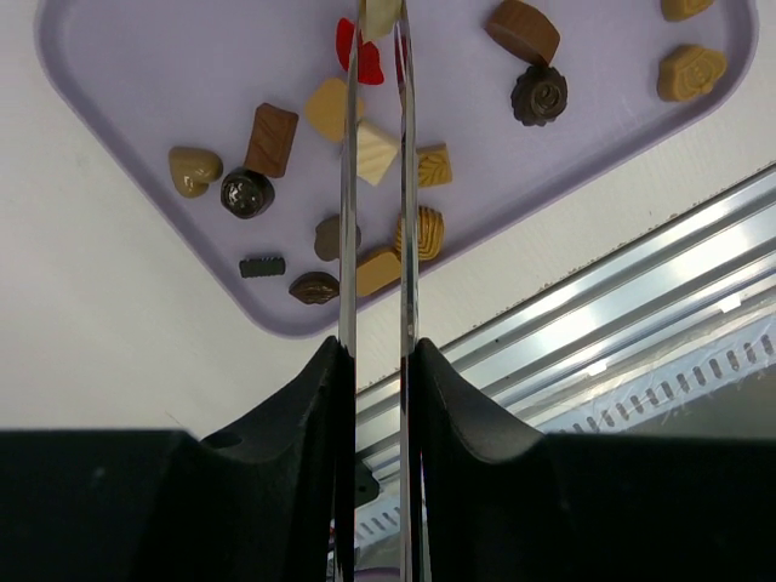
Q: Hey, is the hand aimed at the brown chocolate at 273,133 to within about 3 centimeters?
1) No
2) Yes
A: 1)
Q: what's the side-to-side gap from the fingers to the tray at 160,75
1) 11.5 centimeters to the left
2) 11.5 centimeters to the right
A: 1)
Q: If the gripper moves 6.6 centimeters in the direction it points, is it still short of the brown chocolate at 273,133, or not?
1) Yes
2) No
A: 1)
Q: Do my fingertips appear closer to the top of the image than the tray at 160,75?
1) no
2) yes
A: 1)
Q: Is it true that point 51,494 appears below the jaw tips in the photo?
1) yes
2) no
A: 1)
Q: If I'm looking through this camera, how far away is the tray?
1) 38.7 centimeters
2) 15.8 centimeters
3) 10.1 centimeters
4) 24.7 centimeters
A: 4)
